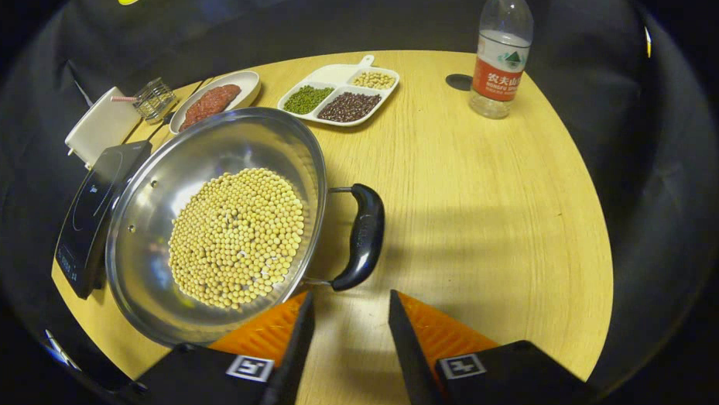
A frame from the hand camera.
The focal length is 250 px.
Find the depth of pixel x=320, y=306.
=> 19.8 cm
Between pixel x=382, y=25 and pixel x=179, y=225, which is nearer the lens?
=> pixel x=179, y=225
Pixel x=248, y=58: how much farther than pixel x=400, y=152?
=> 21.1 cm
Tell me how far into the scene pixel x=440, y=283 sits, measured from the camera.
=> 19.3 cm
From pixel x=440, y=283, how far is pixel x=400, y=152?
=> 16.6 cm
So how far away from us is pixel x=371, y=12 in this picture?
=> 36.7 cm
